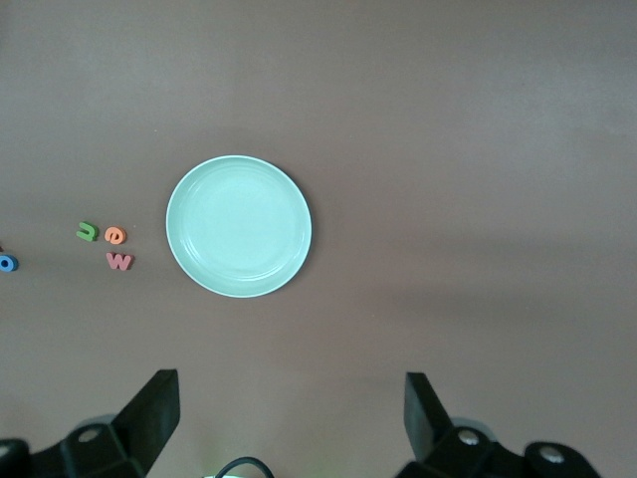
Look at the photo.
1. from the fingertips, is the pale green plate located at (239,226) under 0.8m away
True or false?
True.
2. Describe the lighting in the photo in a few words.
Soft, dim and slightly uneven
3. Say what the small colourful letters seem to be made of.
They seem to be made of plastic or foam.
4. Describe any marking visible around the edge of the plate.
A plain raised rim, no printed pattern
